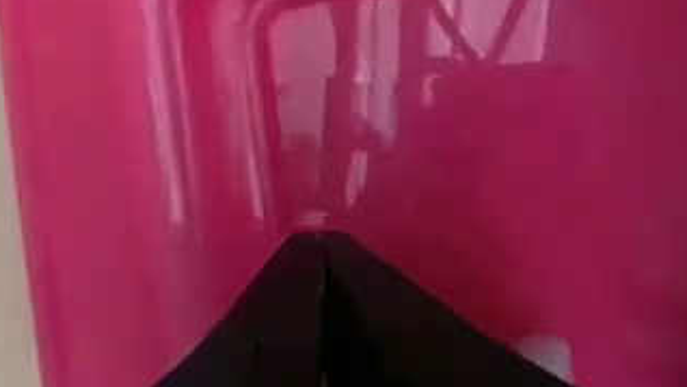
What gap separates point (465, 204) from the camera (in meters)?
0.121

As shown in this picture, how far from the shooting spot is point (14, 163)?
0.136m

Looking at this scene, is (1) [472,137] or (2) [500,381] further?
(1) [472,137]

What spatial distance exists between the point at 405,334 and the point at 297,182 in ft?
0.186

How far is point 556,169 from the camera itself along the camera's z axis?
118mm

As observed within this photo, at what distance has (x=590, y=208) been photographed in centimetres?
11.8

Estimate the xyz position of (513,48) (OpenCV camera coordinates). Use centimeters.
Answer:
(2.7, -2.4, 11.7)

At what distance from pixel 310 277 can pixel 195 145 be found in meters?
0.051

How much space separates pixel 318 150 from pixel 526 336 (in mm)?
46

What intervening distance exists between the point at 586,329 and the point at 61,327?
94mm

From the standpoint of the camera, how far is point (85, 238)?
13.1 centimetres

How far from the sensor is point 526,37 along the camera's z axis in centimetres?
11.7

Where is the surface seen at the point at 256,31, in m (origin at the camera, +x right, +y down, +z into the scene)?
(-0.016, -0.029, 0.124)

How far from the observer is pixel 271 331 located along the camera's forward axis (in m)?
0.072

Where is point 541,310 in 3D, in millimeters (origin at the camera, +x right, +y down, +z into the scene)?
(32, 19, 121)

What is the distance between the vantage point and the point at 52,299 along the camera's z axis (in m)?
0.132

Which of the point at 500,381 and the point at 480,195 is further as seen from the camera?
the point at 480,195

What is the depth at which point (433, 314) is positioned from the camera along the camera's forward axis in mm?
78

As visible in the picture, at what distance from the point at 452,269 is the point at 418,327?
4.8 centimetres

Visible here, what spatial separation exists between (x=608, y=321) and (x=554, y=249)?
0.045ft
